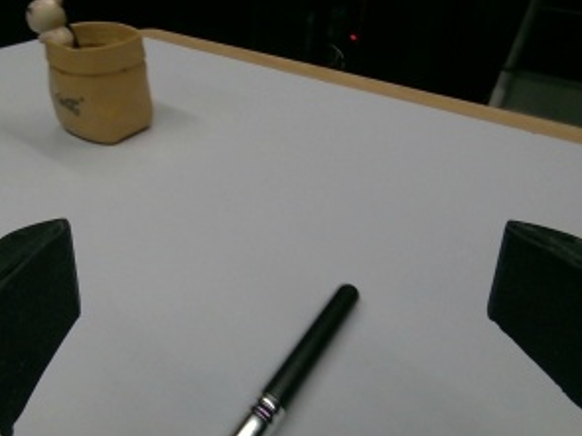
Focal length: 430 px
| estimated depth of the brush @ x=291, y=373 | 168 mm |
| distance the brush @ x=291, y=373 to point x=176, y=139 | 237 mm |
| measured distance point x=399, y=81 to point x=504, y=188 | 1592 mm |
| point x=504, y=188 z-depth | 315 mm |
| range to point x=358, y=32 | 1952 mm |
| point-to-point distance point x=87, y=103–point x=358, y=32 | 1857 mm |
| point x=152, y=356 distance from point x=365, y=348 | 95 mm |
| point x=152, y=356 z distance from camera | 183 mm |
